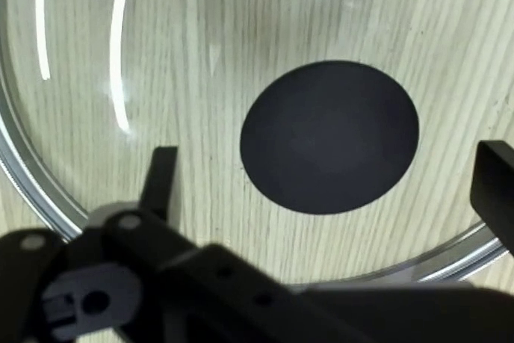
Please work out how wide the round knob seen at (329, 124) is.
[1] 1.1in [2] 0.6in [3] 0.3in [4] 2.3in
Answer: [4] 2.3in
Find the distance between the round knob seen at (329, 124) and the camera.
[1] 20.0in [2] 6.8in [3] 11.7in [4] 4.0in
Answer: [2] 6.8in
